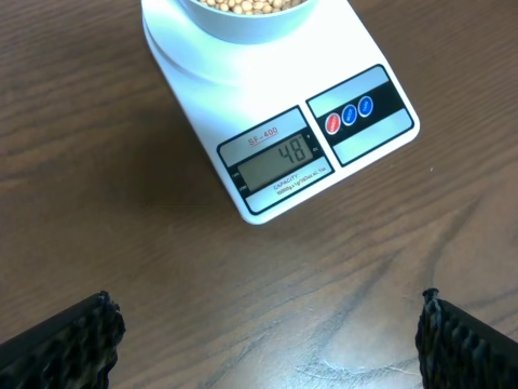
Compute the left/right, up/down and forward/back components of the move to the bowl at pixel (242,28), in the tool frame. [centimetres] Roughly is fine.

2 cm to the left, 7 cm up, 16 cm forward

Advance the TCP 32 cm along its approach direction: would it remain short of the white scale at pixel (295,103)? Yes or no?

No

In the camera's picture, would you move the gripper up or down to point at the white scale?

Up

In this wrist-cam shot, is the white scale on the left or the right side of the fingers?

Right

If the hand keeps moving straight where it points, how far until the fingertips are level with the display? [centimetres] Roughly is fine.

17 cm

